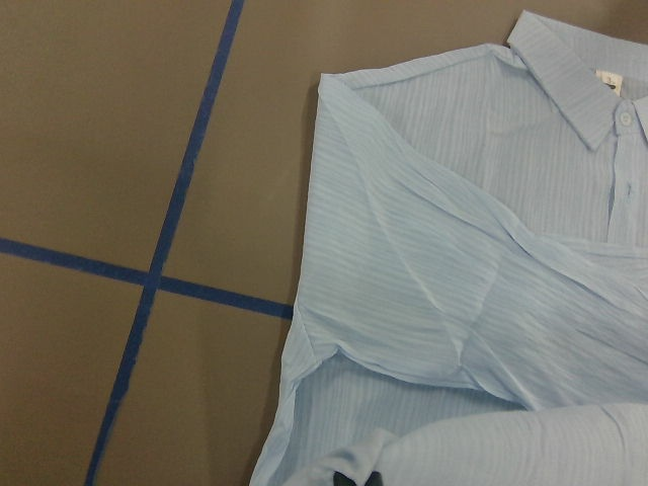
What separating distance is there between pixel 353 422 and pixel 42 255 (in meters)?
0.24

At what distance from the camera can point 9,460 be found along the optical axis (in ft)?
0.97

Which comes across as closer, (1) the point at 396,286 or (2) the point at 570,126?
(1) the point at 396,286

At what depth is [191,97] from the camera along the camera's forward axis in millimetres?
365

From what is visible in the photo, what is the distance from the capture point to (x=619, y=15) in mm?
439

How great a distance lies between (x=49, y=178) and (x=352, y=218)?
0.22 meters

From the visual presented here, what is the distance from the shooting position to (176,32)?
14.77 inches

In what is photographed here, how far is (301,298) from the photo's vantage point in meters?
0.34

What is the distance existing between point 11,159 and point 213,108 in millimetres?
148

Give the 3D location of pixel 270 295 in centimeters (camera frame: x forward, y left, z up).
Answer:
(34.1, 3.9, -3.6)

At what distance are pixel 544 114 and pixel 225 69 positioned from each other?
27.1 cm

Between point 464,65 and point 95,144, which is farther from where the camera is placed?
point 464,65

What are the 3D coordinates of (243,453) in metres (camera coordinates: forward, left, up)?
(0.316, 0.054, -0.139)

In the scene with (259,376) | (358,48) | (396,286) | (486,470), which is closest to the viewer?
(486,470)

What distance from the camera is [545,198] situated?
0.39 m

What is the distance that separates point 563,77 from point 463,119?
10.5cm

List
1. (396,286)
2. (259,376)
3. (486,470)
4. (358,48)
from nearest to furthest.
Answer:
(486,470) < (259,376) < (396,286) < (358,48)

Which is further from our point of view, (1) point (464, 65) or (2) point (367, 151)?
(1) point (464, 65)

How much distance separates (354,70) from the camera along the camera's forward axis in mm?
390

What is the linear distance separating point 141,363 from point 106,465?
66 mm

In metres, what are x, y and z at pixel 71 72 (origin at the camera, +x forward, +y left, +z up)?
(0.357, 0.192, 0.132)

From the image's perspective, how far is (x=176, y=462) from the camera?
1.014ft

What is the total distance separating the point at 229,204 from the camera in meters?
0.35
